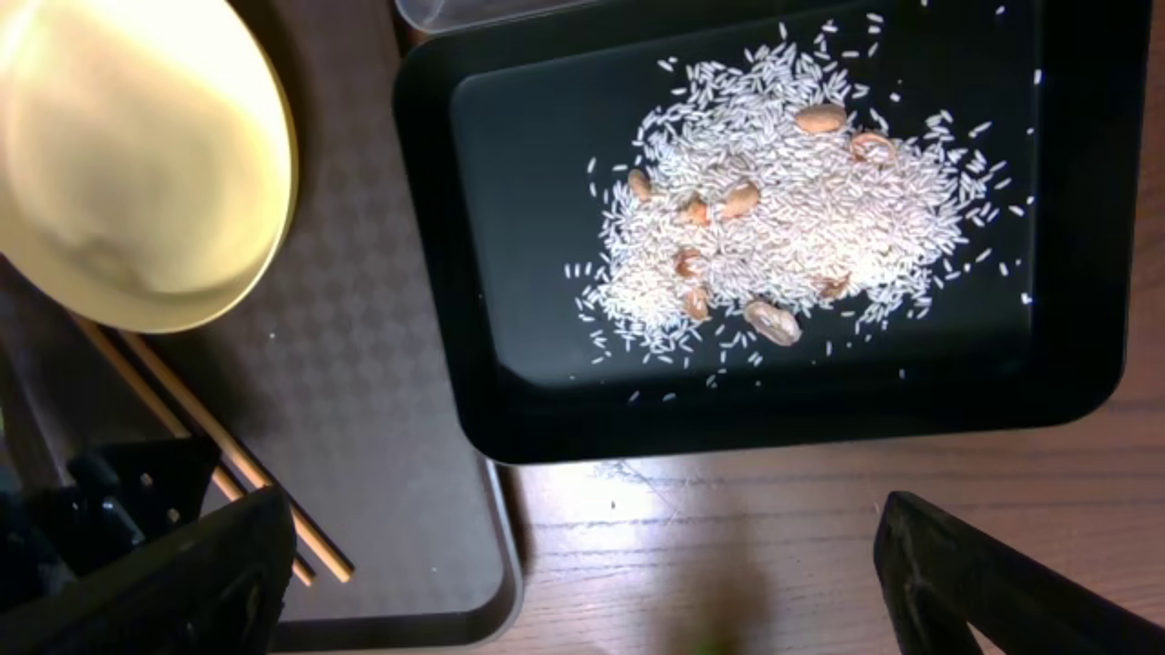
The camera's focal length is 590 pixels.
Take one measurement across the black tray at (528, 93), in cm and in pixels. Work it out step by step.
Physical size ≈ 27.9 cm
Opposite edges: (424, 241), (1134, 197)
Apparent size = √((1134 − 424)² + (241 − 197)²) = 711 px
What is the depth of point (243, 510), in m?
0.08
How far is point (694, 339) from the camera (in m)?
0.28
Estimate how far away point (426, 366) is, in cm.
30.9
